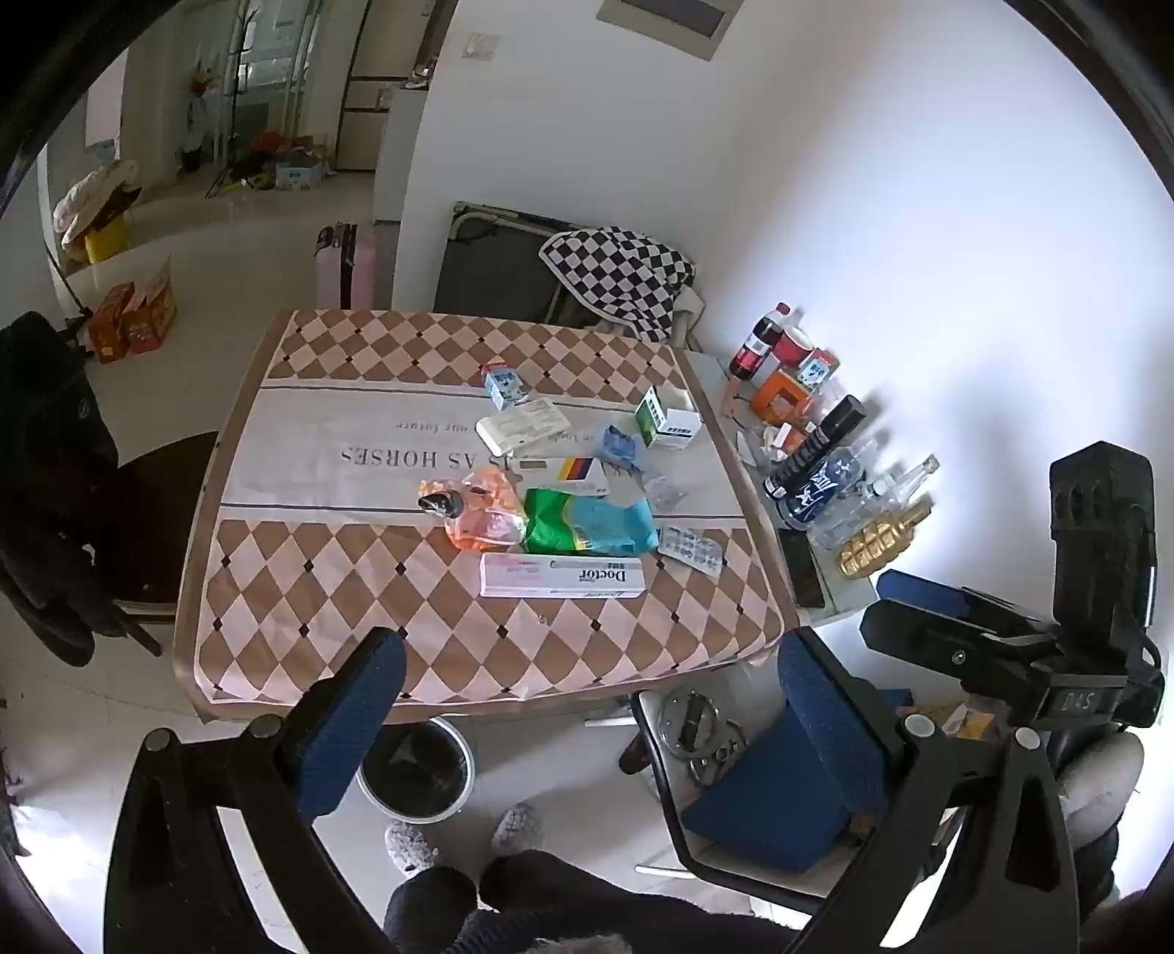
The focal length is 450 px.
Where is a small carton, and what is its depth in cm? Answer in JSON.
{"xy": [666, 415], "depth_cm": 74.1}
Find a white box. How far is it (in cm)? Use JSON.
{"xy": [507, 574], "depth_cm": 54.3}
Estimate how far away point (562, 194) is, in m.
1.201
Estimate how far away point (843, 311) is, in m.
0.847
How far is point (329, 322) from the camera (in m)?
0.698
